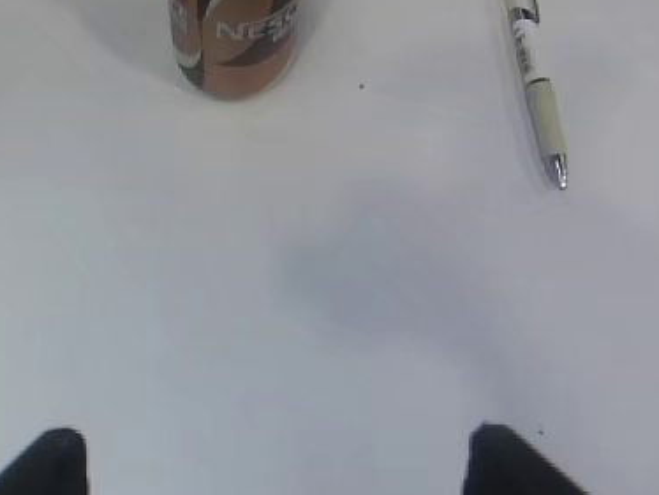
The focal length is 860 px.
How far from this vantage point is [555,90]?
1.422 feet

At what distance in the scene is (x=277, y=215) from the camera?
0.394 meters

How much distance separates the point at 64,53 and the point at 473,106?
197mm

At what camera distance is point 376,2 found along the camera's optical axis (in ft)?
1.431

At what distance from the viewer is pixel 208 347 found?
0.372 metres

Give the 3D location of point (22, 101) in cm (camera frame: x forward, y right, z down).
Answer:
(39.4, -14.2, -6.8)

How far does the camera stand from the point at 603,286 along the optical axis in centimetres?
40.5

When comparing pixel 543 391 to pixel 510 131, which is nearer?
pixel 543 391

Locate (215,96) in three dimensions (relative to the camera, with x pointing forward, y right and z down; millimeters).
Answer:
(407, -54, -71)

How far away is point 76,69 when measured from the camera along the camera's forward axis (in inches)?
15.86

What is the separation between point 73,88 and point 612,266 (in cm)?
26.2

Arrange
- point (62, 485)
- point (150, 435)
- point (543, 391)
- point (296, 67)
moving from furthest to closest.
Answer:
1. point (296, 67)
2. point (543, 391)
3. point (150, 435)
4. point (62, 485)

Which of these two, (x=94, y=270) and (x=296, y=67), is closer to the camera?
(x=94, y=270)

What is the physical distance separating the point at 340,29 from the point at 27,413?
23.2 cm

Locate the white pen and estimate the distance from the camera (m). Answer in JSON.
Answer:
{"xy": [527, 50], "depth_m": 0.431}

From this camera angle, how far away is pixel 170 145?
39.7 centimetres

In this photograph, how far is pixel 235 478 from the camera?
0.357 metres

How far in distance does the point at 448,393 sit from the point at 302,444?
68 mm
